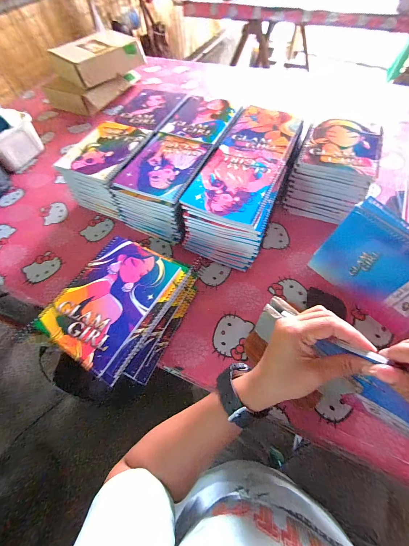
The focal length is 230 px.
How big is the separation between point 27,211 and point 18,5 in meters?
1.10

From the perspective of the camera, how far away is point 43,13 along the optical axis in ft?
3.63

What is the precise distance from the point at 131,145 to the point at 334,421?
0.68 metres

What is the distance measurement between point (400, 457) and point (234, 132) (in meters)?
0.67

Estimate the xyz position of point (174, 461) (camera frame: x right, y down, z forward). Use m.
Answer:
(-0.033, 0.207, 0.256)

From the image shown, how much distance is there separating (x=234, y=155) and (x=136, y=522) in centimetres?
59.5

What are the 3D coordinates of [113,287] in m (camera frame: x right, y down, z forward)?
(-0.152, 0.024, 0.389)

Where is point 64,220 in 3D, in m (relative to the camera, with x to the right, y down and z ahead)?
(-0.369, -0.139, 0.616)

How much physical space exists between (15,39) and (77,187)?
1.09 meters

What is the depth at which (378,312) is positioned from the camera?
1.397 ft

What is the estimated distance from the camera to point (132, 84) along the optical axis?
0.93 m

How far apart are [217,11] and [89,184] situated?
1.88 metres

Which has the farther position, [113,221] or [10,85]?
[10,85]

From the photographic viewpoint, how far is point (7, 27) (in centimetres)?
100.2

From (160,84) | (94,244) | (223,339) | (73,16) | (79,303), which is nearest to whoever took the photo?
(79,303)

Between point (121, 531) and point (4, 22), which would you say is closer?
point (121, 531)

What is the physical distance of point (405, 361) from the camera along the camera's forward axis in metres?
0.18

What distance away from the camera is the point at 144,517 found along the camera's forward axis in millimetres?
227

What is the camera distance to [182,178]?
0.49m

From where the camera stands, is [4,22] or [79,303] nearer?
[79,303]

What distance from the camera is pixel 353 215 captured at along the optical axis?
1.352 feet

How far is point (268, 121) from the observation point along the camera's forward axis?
0.57m

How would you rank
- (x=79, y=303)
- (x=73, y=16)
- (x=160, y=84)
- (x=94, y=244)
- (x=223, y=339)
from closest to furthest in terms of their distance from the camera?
(x=79, y=303), (x=223, y=339), (x=94, y=244), (x=160, y=84), (x=73, y=16)
